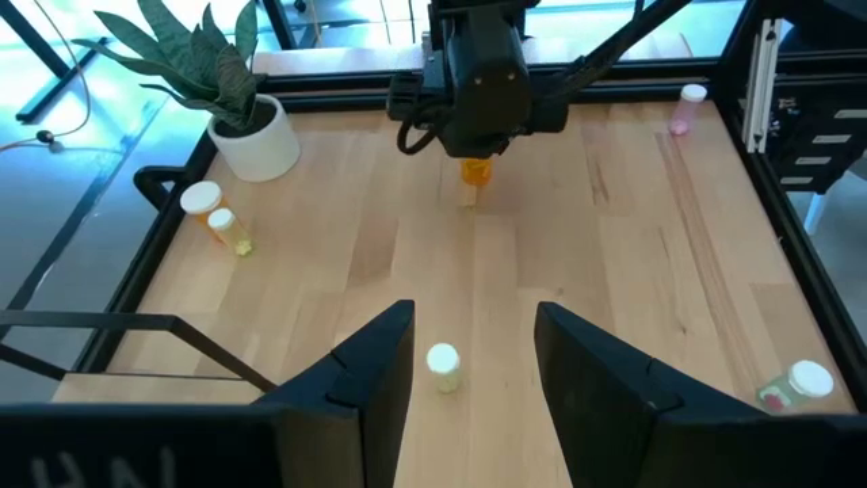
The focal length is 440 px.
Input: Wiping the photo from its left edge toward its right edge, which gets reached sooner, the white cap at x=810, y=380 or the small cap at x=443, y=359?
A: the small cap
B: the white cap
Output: A
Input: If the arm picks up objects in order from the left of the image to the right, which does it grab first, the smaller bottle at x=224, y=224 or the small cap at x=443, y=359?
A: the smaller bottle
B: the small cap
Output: A
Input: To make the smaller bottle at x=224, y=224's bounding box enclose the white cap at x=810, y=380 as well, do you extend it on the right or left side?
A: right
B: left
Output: A
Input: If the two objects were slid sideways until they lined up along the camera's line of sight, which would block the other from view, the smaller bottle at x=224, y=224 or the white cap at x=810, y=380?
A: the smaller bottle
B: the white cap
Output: B
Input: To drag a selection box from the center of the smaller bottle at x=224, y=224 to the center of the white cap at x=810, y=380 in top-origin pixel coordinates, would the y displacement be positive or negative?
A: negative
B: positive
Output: B
